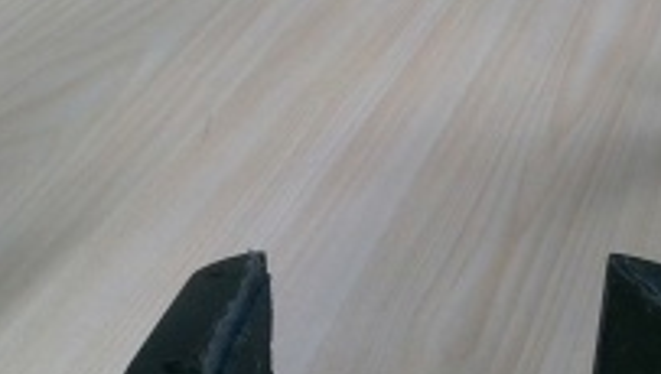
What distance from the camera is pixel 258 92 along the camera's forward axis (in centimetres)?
27.6

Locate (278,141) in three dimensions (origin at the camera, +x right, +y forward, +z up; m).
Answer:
(-0.018, 0.254, 0.016)

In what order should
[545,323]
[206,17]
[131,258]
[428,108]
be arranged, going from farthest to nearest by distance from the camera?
1. [206,17]
2. [428,108]
3. [131,258]
4. [545,323]

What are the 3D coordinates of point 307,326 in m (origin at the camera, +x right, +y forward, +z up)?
(-0.006, 0.193, -0.039)

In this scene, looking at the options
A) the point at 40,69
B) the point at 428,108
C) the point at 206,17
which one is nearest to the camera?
the point at 428,108

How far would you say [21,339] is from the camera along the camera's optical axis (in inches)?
7.60

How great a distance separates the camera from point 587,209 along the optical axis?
0.226 metres

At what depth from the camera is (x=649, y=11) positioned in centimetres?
31.8

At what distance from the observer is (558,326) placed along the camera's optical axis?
0.626 ft

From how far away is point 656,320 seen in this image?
8.4cm

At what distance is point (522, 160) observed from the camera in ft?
0.800

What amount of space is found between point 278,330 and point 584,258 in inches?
3.74

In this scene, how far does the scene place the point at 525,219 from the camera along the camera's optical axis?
22.3 cm

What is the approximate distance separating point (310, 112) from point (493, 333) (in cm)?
11.4

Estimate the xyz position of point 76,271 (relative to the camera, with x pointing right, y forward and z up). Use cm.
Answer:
(-7.5, 21.1, -2.5)

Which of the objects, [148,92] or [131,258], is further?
[148,92]

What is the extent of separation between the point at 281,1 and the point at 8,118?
12.7 centimetres

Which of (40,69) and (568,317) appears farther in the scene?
(40,69)

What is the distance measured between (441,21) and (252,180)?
0.126m

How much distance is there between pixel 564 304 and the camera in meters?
0.197

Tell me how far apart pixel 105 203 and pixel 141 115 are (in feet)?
0.153

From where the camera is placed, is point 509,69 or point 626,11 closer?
point 509,69
